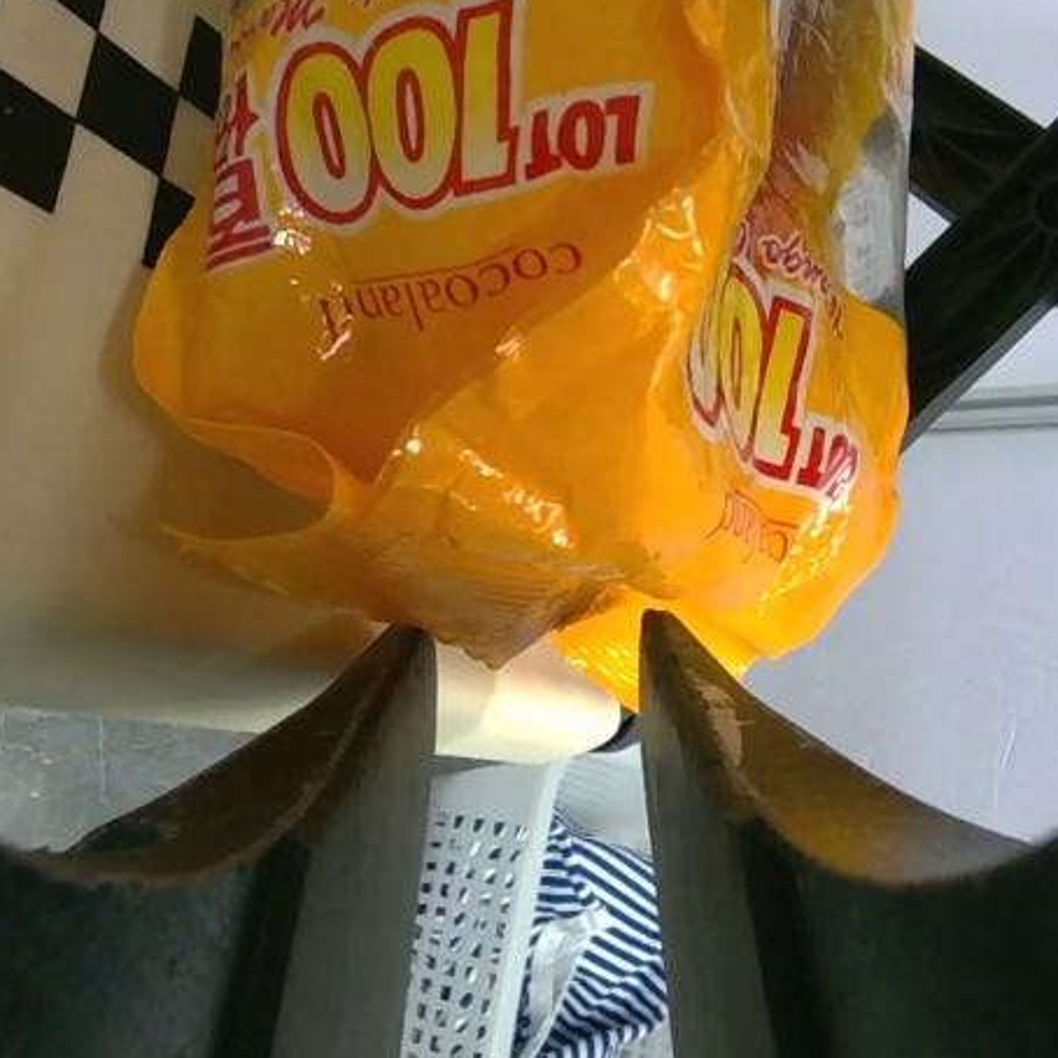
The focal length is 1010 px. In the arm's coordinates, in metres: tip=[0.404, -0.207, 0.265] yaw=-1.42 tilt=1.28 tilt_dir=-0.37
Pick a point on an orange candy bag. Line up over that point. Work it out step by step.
Orange candy bag: pixel (520, 322)
Spot straight below the gripper: (534, 637)
Error right in the image ≈ -0.047 m
Error up in the image ≈ 0.032 m
Image right, in the arm's axes = (cos(yaw), sin(yaw)) = (cos(-1.42), sin(-1.42)) = (0.150, -0.989)
Image up, in the arm's axes = (-sin(yaw), cos(yaw)) = (0.989, 0.150)
Move = error right * image right + error up * image up = -0.047 * (0.150, -0.989) + 0.032 * (0.989, 0.150) = (0.025, 0.051) m
Goal = tip + move = (0.404, -0.207) + (0.025, 0.051) = (0.429, -0.156) m
Distance to move = sqrt(0.025^2 + 0.051^2) = 0.057 m
Already lined up (within 0.02 m)? 0.057 >= 0.02, so no
